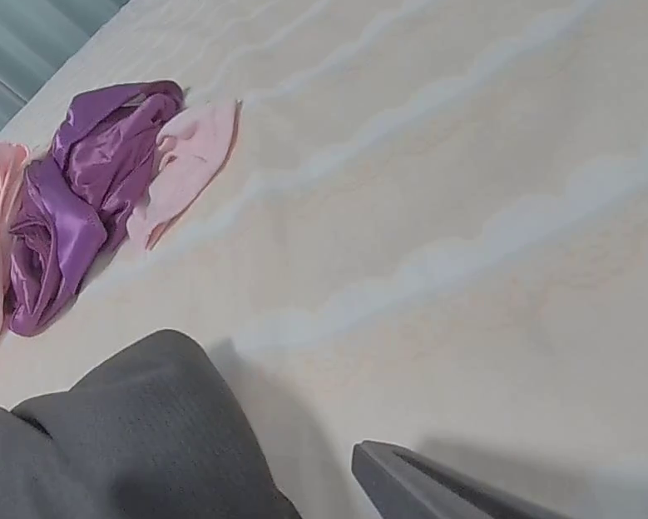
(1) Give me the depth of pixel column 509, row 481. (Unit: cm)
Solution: The depth is 10.2 centimetres.
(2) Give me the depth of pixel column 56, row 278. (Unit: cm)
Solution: The depth is 23.7 centimetres.
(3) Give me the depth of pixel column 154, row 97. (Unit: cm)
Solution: The depth is 29.5 centimetres.
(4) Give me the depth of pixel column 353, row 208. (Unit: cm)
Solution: The depth is 17.4 centimetres.
